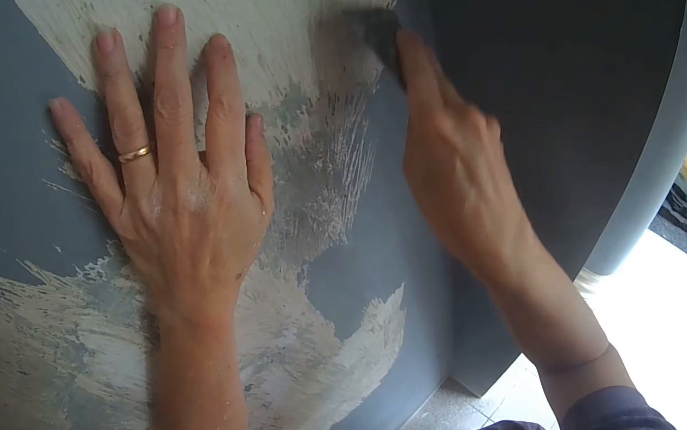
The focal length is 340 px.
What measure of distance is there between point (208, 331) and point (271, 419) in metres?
0.294

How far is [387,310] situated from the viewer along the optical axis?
469 millimetres

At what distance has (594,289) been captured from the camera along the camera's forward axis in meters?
1.320

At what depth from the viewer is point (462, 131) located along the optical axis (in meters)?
0.175

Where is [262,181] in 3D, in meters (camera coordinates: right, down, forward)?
(-0.046, -0.019, 0.186)

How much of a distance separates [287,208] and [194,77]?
0.393 ft

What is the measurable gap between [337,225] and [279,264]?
6.3 cm

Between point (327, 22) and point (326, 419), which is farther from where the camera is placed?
point (326, 419)

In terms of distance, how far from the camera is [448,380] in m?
1.445

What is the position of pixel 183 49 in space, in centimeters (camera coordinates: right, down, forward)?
(-7.4, -7.5, 12.7)

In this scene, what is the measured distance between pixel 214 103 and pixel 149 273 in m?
0.098

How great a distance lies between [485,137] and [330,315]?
10.32 inches

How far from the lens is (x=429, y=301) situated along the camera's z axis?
1.932 ft

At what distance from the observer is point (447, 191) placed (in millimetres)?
182

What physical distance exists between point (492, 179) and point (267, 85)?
0.144 meters

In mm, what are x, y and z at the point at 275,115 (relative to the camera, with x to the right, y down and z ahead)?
(-43, -62, 201)

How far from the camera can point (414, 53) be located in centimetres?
19.6

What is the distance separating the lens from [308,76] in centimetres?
20.3

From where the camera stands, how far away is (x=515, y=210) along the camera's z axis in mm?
186
